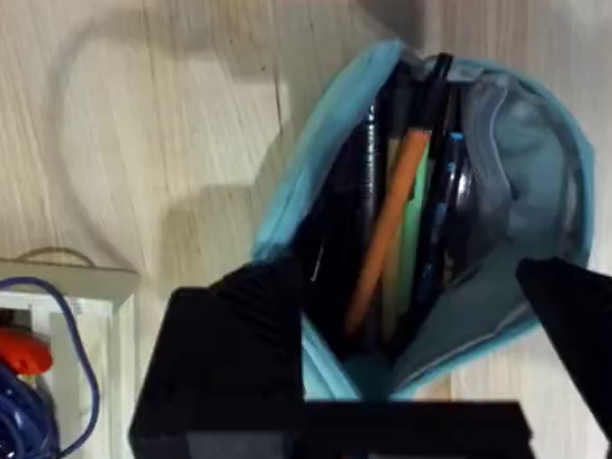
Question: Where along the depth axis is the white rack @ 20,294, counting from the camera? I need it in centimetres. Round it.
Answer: 25cm.

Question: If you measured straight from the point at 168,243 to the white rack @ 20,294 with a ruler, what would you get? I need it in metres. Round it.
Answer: 0.08m.

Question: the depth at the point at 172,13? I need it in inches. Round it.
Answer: 10in.

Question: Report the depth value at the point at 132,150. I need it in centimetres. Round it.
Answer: 27cm.

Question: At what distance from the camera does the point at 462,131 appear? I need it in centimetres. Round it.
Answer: 23cm.

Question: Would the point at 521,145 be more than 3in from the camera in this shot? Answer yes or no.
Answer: Yes.

